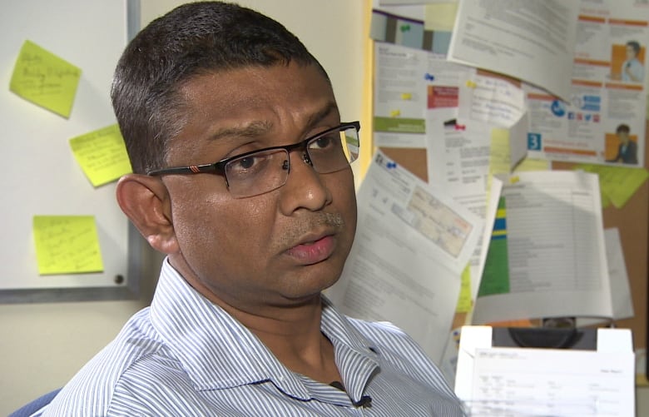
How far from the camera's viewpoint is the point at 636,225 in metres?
1.78

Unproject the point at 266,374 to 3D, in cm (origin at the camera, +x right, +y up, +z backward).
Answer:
(-6, -17, -80)

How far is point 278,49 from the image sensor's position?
2.74ft

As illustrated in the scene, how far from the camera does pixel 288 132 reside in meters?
0.81

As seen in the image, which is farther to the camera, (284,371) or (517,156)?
(517,156)

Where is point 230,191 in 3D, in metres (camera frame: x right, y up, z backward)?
(-0.09, 0.02, -0.80)

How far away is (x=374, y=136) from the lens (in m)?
1.55

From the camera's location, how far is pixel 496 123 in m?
1.65

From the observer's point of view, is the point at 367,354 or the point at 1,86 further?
the point at 1,86

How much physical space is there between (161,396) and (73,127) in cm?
80

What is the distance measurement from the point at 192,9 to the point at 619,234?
1.24m

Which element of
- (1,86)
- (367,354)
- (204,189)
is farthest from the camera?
(1,86)

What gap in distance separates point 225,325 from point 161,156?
187mm

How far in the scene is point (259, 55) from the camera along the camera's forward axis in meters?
0.82

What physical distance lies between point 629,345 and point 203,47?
58cm

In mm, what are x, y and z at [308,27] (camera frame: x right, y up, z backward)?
(-31, 346, -1522)

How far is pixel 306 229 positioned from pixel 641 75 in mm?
1274

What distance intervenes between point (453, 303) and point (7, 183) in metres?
0.87

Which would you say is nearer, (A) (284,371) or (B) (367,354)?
(A) (284,371)

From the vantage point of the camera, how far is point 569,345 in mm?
928

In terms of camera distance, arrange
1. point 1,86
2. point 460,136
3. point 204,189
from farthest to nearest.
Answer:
point 460,136 > point 1,86 > point 204,189

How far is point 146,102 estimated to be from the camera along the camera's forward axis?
836 millimetres

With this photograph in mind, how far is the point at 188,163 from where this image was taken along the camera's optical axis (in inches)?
31.7
